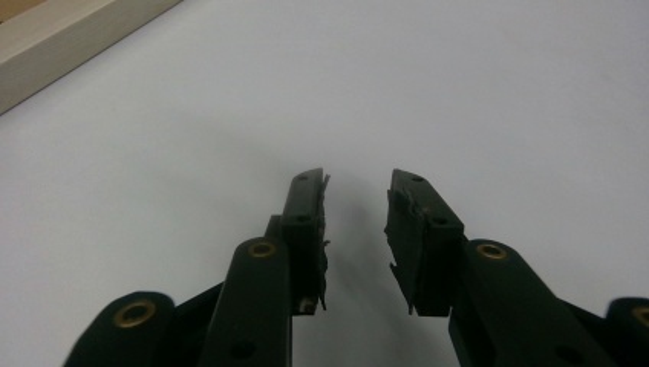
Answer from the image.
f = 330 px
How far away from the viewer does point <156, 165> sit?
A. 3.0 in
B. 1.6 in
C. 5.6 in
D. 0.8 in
C
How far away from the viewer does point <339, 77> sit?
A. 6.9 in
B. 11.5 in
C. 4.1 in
A
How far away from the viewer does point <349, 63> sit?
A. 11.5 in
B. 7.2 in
B
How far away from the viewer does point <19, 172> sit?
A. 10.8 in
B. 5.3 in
B
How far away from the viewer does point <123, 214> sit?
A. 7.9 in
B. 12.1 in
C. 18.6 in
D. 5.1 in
D
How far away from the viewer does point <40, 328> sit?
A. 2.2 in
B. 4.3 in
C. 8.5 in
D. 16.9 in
B
